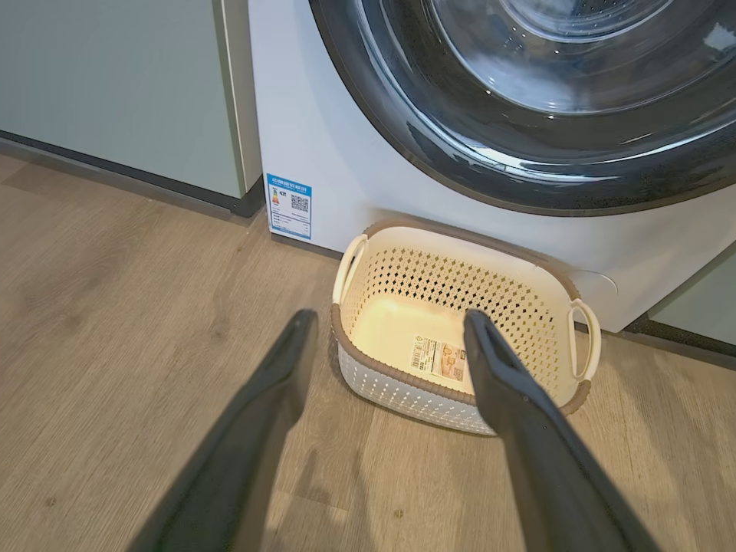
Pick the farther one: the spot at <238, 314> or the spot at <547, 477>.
The spot at <238, 314>.
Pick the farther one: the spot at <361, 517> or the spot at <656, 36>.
The spot at <361, 517>.
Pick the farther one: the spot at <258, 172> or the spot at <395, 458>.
The spot at <258, 172>.
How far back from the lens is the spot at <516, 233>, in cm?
48.1 cm.
